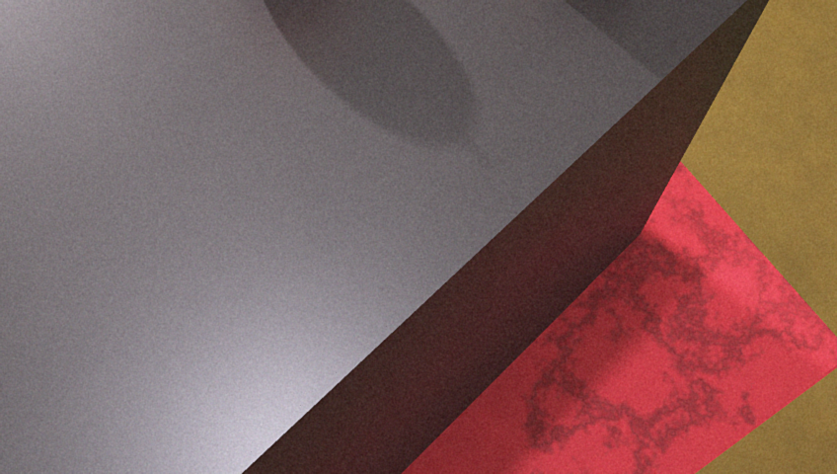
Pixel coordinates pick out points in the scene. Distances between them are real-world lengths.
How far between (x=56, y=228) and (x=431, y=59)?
199 millimetres

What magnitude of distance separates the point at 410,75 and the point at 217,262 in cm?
13.4

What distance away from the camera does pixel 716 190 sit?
159.3 centimetres

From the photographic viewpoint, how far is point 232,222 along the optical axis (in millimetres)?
434

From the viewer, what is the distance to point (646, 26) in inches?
18.96

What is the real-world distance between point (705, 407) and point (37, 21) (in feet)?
1.904

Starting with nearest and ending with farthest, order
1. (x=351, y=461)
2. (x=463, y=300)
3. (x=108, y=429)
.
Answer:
(x=108, y=429)
(x=463, y=300)
(x=351, y=461)

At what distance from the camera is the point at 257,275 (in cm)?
42.4

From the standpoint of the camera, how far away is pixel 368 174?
44.5 centimetres

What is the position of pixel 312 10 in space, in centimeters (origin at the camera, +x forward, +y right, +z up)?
(48.4, -5.5, 11.8)

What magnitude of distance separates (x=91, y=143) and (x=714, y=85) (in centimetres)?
37.7

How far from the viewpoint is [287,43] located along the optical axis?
1.559ft

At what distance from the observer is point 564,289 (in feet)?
2.358

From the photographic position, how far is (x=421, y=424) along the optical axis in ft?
2.141

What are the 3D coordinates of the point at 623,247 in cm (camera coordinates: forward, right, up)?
(80.9, 17.8, -0.9)

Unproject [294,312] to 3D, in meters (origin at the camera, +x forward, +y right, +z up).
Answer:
(0.417, -0.055, -0.034)

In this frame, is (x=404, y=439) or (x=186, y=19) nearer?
(x=186, y=19)

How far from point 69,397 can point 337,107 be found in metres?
0.183

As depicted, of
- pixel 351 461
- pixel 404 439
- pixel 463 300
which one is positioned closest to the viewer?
pixel 463 300

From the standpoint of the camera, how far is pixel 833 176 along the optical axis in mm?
1606

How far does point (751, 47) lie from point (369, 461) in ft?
4.519

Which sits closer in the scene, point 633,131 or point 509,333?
point 633,131
